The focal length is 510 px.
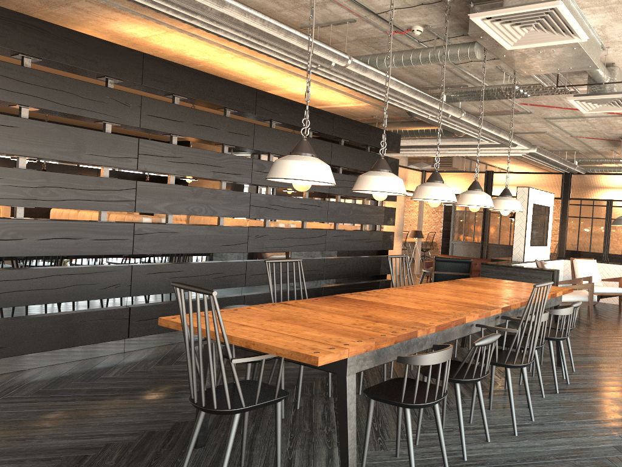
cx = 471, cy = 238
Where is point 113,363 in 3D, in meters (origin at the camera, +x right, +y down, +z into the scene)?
(-3.06, 1.07, 4.32)

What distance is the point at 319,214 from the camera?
6.63 metres

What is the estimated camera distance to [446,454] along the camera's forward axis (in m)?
2.82

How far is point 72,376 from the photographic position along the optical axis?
3.96 metres

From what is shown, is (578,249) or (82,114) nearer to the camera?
(82,114)

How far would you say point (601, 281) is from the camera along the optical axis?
9.59 meters

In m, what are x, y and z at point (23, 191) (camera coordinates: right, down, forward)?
(-3.44, -0.36, 3.88)

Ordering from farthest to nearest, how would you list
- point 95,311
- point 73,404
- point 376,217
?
point 376,217, point 95,311, point 73,404

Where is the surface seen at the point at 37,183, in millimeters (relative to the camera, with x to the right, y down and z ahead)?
(-3397, -427, 3954)

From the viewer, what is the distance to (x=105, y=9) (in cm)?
455

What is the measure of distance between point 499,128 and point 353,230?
2534 mm

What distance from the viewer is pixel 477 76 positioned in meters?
5.81

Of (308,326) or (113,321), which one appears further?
(113,321)

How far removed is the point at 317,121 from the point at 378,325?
14.3 ft

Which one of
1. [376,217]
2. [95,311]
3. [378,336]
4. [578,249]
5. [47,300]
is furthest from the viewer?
[578,249]

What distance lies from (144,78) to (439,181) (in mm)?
3014

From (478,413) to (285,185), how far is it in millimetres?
3807

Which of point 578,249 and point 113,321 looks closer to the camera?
point 113,321

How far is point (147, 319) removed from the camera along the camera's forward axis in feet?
15.7

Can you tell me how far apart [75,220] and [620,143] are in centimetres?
820

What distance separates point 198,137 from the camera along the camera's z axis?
509cm

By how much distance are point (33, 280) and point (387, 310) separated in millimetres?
2962

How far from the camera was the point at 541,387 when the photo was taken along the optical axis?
4208mm
